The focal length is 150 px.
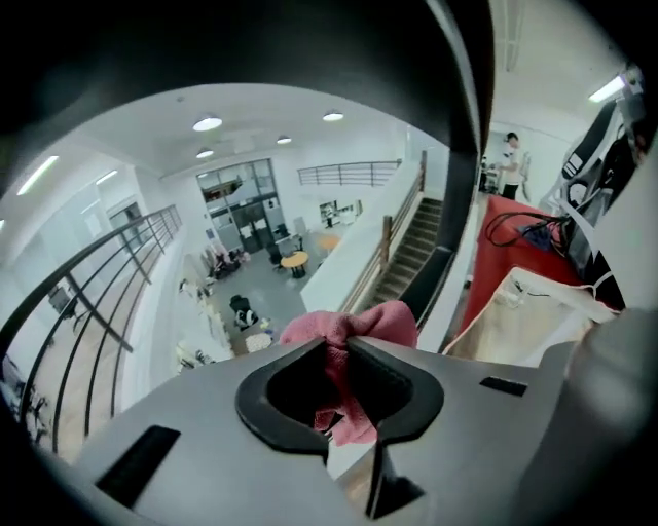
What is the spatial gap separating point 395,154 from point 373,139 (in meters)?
0.979

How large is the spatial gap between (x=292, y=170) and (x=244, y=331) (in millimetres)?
7961

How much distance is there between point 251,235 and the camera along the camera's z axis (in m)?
7.546

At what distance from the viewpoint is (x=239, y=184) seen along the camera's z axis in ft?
20.586

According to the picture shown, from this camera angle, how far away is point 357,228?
2602mm

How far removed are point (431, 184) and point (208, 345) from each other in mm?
7865

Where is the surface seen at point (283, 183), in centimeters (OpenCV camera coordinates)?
(-276.5, -421.2, 757.2)

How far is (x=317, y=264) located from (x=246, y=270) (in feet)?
11.004

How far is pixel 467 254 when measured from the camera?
1.397m

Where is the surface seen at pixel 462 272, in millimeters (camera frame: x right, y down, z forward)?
(1149, 97, 1183)

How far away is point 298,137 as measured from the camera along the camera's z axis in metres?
6.133

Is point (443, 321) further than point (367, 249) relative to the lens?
No

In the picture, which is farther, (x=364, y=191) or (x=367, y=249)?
(x=364, y=191)

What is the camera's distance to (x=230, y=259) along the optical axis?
6.735 meters

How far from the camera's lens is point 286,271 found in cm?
635.9

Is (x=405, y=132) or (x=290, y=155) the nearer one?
(x=405, y=132)

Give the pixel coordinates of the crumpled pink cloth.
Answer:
(350, 331)

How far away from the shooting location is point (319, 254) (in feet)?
23.676
